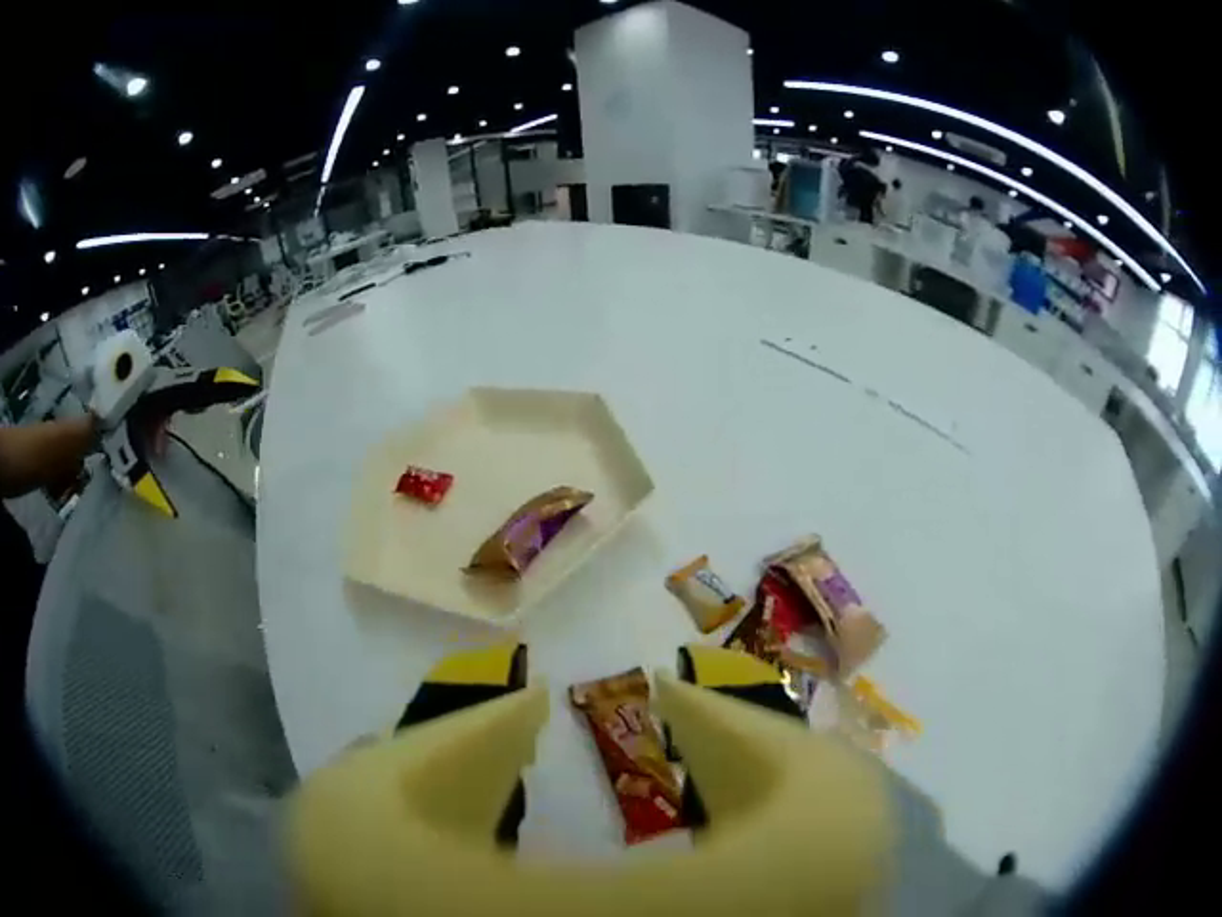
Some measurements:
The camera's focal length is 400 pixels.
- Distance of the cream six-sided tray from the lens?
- Somewhere near 241 millimetres.
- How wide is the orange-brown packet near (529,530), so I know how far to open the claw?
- Probably around 26 millimetres.
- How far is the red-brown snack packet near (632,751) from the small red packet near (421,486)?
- I get 220 millimetres.
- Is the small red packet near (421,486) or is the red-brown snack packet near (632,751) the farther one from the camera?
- My answer is the small red packet.
